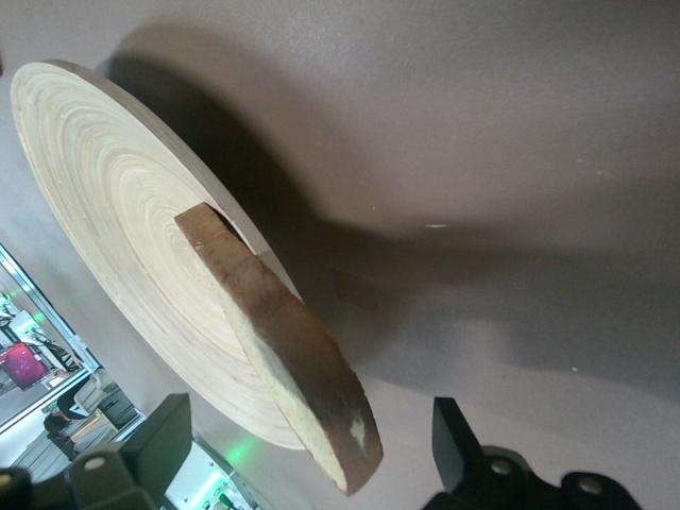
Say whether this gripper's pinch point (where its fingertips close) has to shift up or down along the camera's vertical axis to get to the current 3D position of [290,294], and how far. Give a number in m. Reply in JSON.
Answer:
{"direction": "up", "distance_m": 0.045}

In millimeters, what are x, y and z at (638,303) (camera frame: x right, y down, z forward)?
(92, 15, 127)

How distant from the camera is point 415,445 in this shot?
26.6 cm

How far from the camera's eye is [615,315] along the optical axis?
5.24 inches

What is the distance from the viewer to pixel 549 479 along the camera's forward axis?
199 mm

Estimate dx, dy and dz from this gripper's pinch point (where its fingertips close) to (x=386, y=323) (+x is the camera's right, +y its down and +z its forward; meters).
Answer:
(0.033, -0.025, 0.051)

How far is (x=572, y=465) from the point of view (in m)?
0.185

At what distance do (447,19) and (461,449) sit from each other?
0.122 metres

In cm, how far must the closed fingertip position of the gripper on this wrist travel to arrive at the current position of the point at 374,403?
11.7

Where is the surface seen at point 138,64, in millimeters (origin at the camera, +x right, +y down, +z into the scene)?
(-115, -108, 229)

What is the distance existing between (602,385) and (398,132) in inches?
4.73

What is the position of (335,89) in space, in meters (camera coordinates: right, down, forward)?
(-0.003, -0.063, 0.155)

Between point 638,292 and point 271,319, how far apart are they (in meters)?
0.120

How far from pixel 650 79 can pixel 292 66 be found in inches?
4.66

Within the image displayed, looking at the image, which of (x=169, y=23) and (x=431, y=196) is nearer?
(x=431, y=196)

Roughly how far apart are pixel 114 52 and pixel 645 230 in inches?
10.85

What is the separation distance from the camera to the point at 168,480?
0.131 meters

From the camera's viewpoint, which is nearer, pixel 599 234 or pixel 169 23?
pixel 599 234

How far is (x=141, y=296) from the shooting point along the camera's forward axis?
1.224 feet

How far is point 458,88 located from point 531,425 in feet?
0.498

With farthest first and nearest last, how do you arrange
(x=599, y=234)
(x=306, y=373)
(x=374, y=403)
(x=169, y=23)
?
1. (x=374, y=403)
2. (x=169, y=23)
3. (x=306, y=373)
4. (x=599, y=234)

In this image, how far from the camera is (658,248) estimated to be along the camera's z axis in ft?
0.376

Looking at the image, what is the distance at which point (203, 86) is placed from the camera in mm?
204

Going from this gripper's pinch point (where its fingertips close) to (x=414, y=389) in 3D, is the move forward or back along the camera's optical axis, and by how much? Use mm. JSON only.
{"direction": "forward", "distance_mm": 67}

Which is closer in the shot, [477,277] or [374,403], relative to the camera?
[477,277]

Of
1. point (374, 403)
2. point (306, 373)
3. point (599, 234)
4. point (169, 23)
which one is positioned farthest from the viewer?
point (374, 403)

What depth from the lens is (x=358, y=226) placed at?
0.617ft
